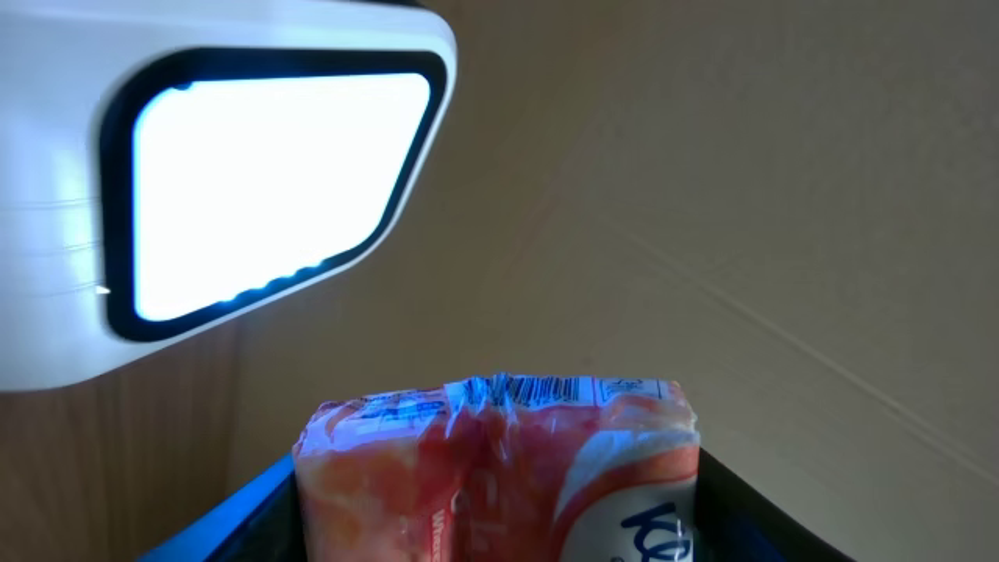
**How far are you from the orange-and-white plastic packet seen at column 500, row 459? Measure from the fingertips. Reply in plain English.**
From the end effector fingertips to the orange-and-white plastic packet seen at column 500, row 459 it is 2.0 cm.

